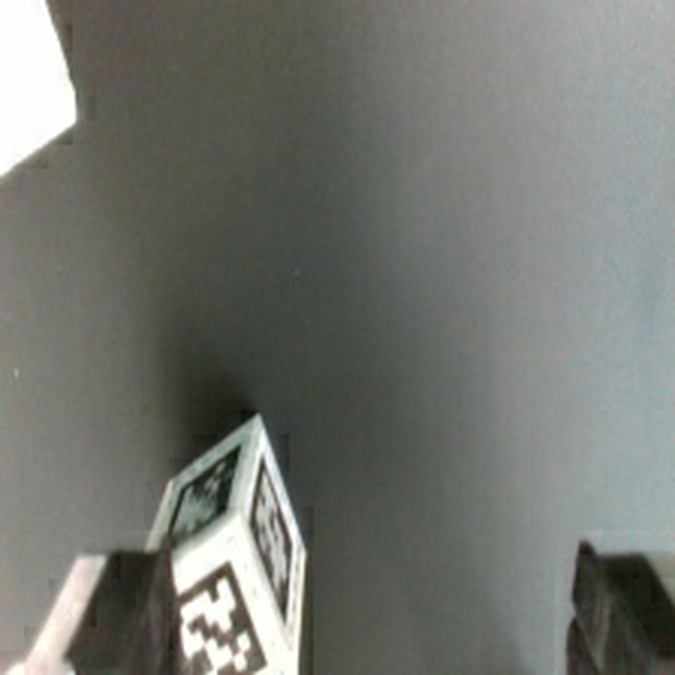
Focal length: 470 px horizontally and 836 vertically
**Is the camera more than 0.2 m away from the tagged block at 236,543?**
no

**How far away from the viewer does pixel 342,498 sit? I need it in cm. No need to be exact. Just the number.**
14

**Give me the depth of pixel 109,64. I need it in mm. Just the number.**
118

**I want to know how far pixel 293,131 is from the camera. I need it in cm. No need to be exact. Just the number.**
12

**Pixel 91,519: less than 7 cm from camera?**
no

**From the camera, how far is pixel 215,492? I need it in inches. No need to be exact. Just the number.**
5

